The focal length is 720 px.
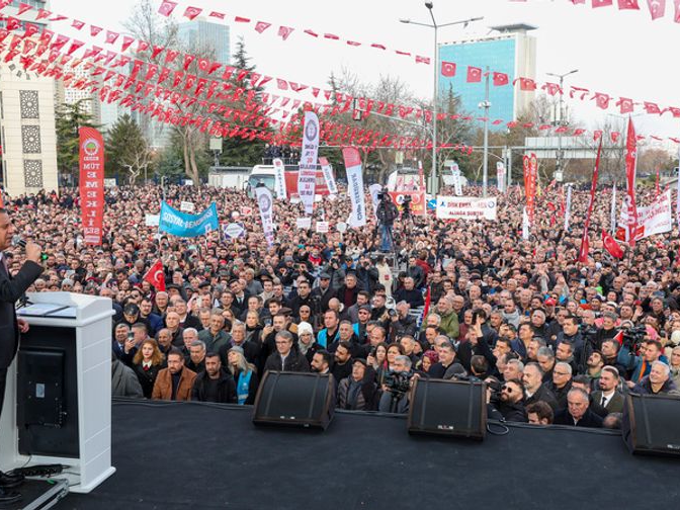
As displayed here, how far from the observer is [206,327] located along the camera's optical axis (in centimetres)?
1013

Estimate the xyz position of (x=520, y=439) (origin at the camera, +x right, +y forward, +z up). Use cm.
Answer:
(132, 527, -135)

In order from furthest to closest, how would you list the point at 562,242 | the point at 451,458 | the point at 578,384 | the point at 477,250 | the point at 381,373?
the point at 562,242, the point at 477,250, the point at 381,373, the point at 578,384, the point at 451,458

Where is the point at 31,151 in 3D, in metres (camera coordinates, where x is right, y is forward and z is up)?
(-18.43, 43.14, 6.20)

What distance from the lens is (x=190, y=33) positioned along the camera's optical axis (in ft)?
206

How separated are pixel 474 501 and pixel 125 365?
456 centimetres

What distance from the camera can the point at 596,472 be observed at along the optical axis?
468cm

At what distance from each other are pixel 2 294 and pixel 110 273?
11582 mm

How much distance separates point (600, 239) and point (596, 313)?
38.5ft

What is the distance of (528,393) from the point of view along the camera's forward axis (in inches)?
261

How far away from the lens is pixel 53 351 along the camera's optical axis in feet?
13.8

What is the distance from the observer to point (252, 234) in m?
24.1

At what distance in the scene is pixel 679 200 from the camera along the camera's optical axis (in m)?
11.7

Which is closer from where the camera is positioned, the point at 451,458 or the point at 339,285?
the point at 451,458

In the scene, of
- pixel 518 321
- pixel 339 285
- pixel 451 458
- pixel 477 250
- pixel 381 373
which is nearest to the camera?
pixel 451 458

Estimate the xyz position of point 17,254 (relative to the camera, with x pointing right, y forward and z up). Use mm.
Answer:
(-7378, 16516, 11)

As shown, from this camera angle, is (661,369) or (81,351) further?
(661,369)

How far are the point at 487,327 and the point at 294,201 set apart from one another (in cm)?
3072

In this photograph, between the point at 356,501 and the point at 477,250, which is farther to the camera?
the point at 477,250

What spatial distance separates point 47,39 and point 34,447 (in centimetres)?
1564

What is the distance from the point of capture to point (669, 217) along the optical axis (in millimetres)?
14066

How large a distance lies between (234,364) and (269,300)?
4.77m

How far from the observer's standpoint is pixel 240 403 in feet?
24.6
